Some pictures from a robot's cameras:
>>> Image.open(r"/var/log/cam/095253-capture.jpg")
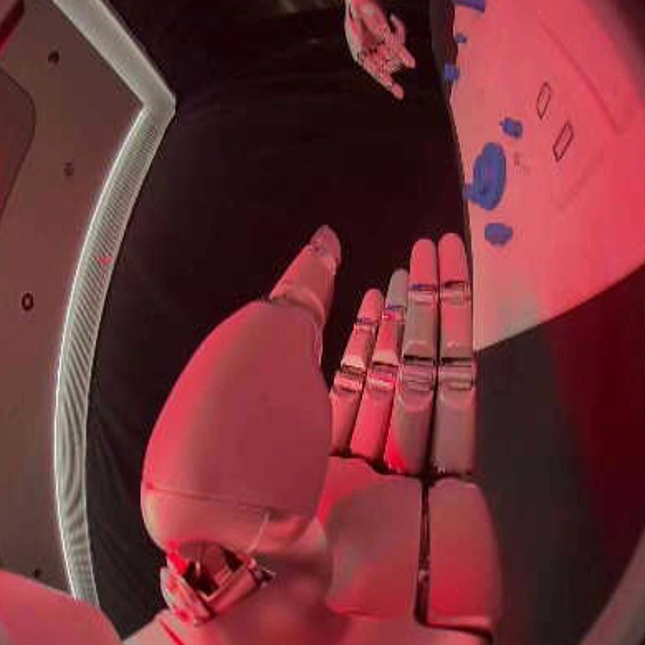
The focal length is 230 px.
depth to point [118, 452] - 67.7 cm
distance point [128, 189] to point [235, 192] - 95.6 cm
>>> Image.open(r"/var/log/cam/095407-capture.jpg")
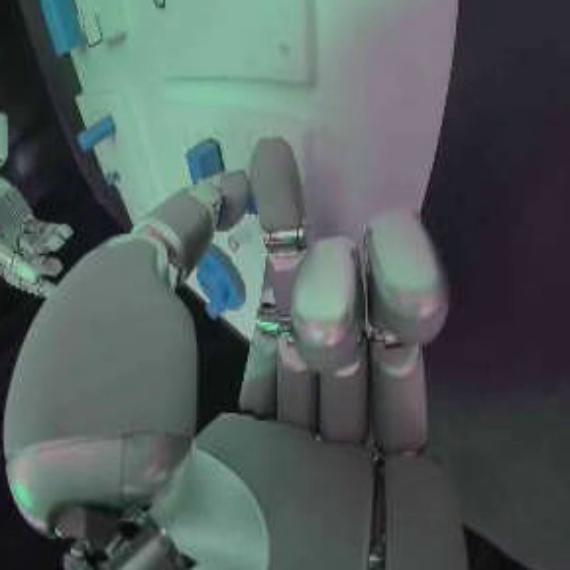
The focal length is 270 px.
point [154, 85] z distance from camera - 15.1 cm
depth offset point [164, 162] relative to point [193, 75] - 7.5 cm
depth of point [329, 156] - 11.2 cm
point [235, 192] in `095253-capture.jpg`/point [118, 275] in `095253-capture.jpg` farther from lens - Point [118, 275] in `095253-capture.jpg`
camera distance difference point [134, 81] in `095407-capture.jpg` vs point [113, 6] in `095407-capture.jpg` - 4.2 cm
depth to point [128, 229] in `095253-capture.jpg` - 100.5 cm
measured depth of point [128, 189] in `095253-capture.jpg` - 101.1 cm
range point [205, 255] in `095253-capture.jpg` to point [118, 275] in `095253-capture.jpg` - 72.9 cm
